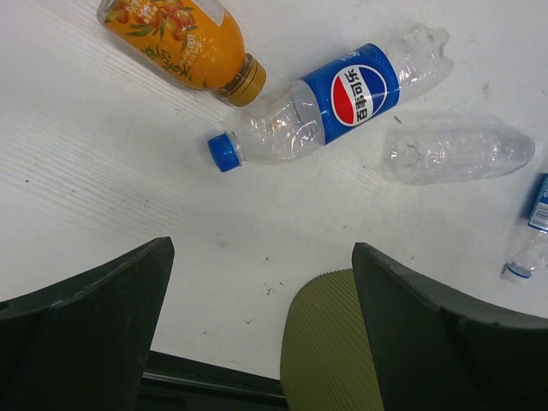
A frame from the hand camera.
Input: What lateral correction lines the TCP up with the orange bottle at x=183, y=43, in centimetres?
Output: Close to 5.4 cm to the left.
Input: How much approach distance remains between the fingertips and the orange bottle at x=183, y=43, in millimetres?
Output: 136 mm forward.
